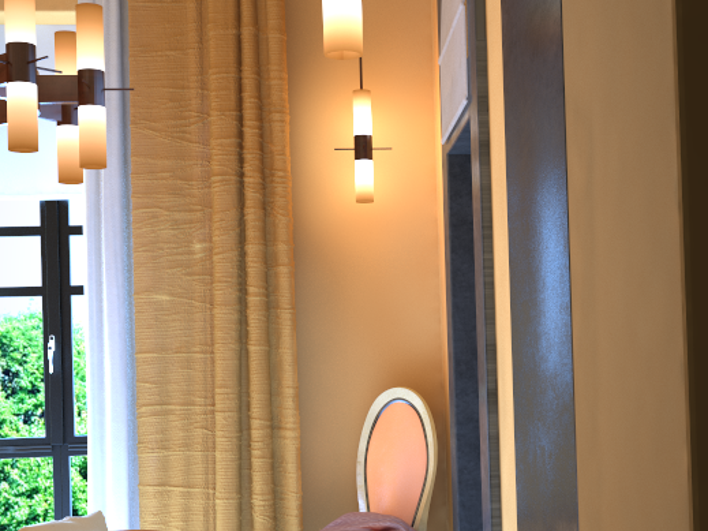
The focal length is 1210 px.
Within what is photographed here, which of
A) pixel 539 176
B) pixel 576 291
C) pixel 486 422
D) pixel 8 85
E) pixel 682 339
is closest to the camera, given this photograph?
pixel 682 339

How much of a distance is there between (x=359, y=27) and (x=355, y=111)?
10.1 feet

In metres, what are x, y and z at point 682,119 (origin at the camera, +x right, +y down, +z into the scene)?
(0.33, -0.15, 1.20)

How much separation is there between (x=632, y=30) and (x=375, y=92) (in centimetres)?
474

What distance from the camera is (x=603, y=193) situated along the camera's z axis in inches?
60.0

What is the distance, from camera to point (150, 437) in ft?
18.9

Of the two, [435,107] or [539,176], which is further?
[435,107]

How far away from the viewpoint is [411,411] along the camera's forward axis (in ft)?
18.8

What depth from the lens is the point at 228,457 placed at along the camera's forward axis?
224 inches

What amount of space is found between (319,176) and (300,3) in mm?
859

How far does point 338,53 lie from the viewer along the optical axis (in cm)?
280

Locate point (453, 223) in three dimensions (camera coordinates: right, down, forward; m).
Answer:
(0.43, -0.18, 5.21)

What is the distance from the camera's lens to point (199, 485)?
5.76 meters

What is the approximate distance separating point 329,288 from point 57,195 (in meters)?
1.43

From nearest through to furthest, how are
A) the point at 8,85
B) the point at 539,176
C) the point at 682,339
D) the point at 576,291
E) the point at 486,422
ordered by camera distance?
1. the point at 682,339
2. the point at 576,291
3. the point at 539,176
4. the point at 8,85
5. the point at 486,422

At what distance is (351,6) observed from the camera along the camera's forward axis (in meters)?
2.74

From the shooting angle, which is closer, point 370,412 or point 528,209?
point 528,209

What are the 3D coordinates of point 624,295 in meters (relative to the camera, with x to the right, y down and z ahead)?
(0.32, 0.04, 1.43)

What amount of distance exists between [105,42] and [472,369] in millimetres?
2353

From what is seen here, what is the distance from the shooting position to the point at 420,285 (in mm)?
5998

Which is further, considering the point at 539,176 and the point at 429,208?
the point at 429,208

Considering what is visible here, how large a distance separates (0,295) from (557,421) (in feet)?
15.8

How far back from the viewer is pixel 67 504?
614 centimetres
